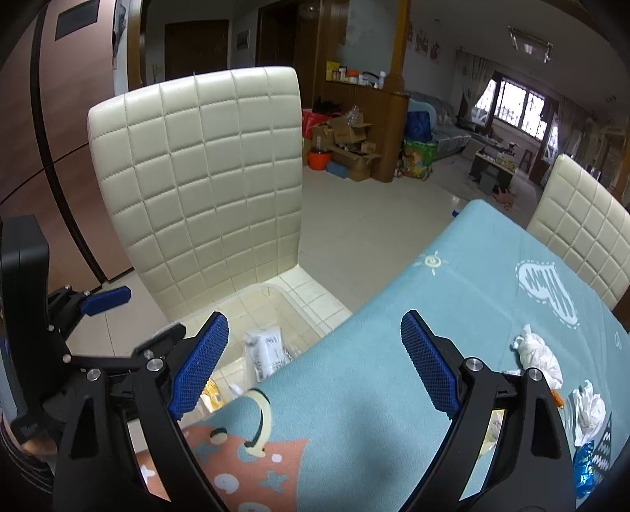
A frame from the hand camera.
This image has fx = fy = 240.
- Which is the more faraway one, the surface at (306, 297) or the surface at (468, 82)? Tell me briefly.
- The surface at (468, 82) lies farther out.
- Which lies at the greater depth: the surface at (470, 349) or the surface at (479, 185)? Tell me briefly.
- The more distant is the surface at (479, 185).
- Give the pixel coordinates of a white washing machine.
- I'd need a view that shows the white washing machine, and this one doesn't.
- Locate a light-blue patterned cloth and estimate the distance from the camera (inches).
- (453, 283), 9.9 inches
